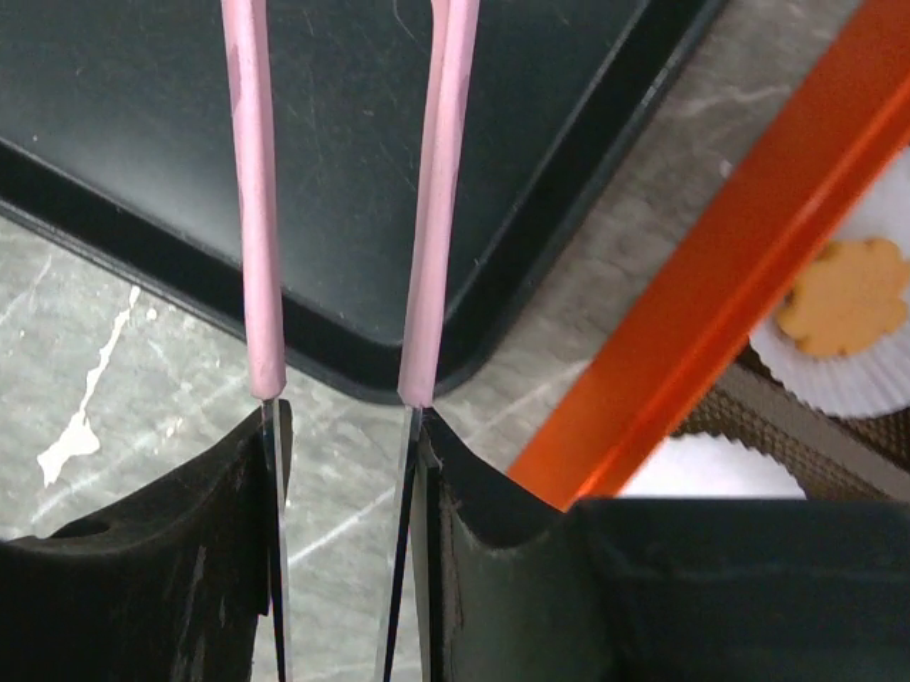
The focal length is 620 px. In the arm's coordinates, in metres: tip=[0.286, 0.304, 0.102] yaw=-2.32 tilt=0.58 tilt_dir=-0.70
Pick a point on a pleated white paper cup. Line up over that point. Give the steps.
Pleated white paper cup: pixel (866, 384)
Spot straight below the gripper: (367, 320)
Offset right in the image ≈ 0.183 m
Offset up in the image ≈ -0.020 m
Image right, in the arm's axes = (cos(yaw), sin(yaw)) = (cos(-2.32), sin(-2.32)) = (-0.681, -0.732)
Image up, in the arm's axes = (-sin(yaw), cos(yaw)) = (0.732, -0.681)
Move = offset right × image right + offset up × image up = 0.183 × (-0.681, -0.732) + (-0.020) × (0.732, -0.681) = (-0.139, -0.120) m
Target = tip + move = (0.286, 0.304) + (-0.139, -0.120) = (0.147, 0.184) m
Distance to move = √((-0.139)² + (-0.120)²) = 0.184 m
Already lined up (within 0.02 m)? 0.184 ≥ 0.02, so no
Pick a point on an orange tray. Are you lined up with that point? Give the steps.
Orange tray: pixel (887, 74)
Spot straight below the gripper: (367, 320)
Offset right in the image ≈ 0.148 m
Offset up in the image ≈ 0.082 m
Image right, in the arm's axes = (cos(yaw), sin(yaw)) = (cos(-2.32), sin(-2.32)) = (-0.681, -0.732)
Image up, in the arm's axes = (-sin(yaw), cos(yaw)) = (0.732, -0.681)
Move = offset right × image right + offset up × image up = 0.148 × (-0.681, -0.732) + 0.082 × (0.732, -0.681) = (-0.041, -0.164) m
Target = tip + move = (0.286, 0.304) + (-0.041, -0.164) = (0.245, 0.140) m
Distance to move = √((-0.041)² + (-0.164)²) = 0.169 m
Lined up (within 0.02 m)? 0.169 ≥ 0.02, so no
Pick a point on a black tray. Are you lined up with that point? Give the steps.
Black tray: pixel (46, 103)
Spot straight below the gripper: (367, 320)
Offset right in the image ≈ -0.110 m
Offset up in the image ≈ 0.078 m
Image right, in the arm's axes = (cos(yaw), sin(yaw)) = (cos(-2.32), sin(-2.32)) = (-0.681, -0.732)
Image up, in the arm's axes = (-sin(yaw), cos(yaw)) = (0.732, -0.681)
Move = offset right × image right + offset up × image up = -0.110 × (-0.681, -0.732) + 0.078 × (0.732, -0.681) = (0.132, 0.027) m
Target = tip + move = (0.286, 0.304) + (0.132, 0.027) = (0.418, 0.331) m
Distance to move = √(0.132² + 0.027²) = 0.135 m
Lined up (within 0.02 m)? 0.135 ≥ 0.02, so no
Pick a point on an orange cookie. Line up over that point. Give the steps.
Orange cookie: pixel (842, 311)
Spot straight below the gripper: (367, 320)
Offset right in the image ≈ 0.166 m
Offset up in the image ≈ 0.008 m
Image right, in the arm's axes = (cos(yaw), sin(yaw)) = (cos(-2.32), sin(-2.32)) = (-0.681, -0.732)
Image up, in the arm's axes = (-sin(yaw), cos(yaw)) = (0.732, -0.681)
Move = offset right × image right + offset up × image up = 0.166 × (-0.681, -0.732) + 0.008 × (0.732, -0.681) = (-0.107, -0.127) m
Target = tip + move = (0.286, 0.304) + (-0.107, -0.127) = (0.179, 0.177) m
Distance to move = √((-0.107)² + (-0.127)²) = 0.166 m
Already lined up (within 0.02 m)? 0.166 ≥ 0.02, so no
